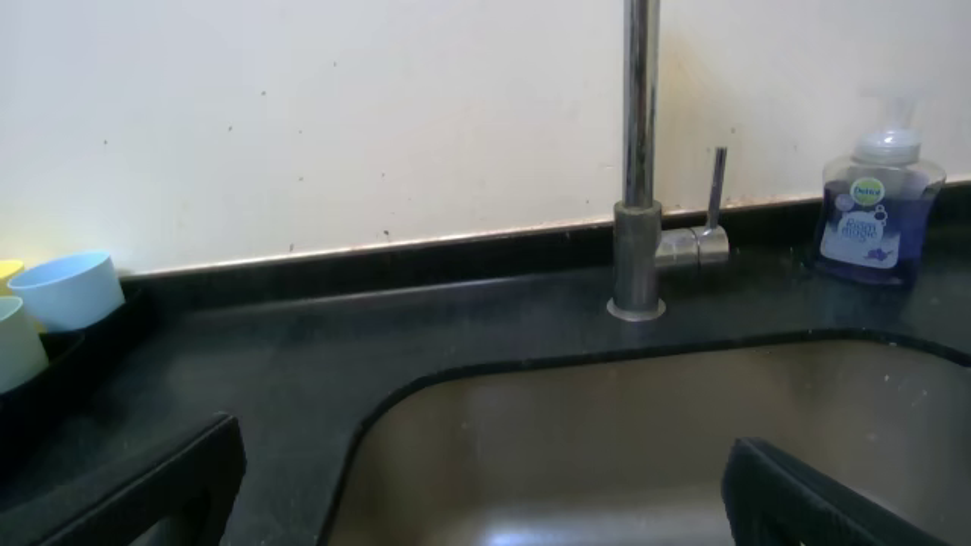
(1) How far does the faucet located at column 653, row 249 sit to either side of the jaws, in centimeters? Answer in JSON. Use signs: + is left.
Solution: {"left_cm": -12.3}
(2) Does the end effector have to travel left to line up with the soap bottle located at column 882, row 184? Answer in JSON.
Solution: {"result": false}
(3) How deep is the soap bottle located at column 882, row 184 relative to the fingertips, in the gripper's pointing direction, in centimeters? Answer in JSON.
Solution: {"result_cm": 30.9}
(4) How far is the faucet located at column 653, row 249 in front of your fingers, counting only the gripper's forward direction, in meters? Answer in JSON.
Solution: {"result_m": 0.272}
